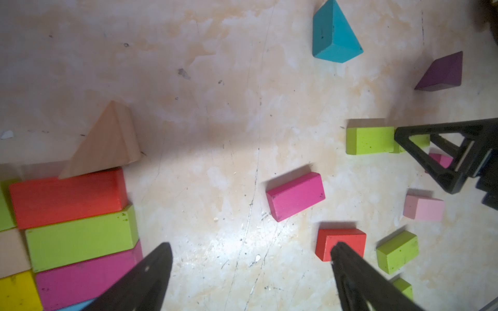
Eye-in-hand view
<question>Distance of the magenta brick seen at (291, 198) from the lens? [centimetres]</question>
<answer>Maybe 17.8 cm.</answer>
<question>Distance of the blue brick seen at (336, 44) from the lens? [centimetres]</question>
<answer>Maybe 16.6 cm.</answer>
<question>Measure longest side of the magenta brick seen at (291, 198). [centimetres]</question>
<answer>6.2 cm.</answer>
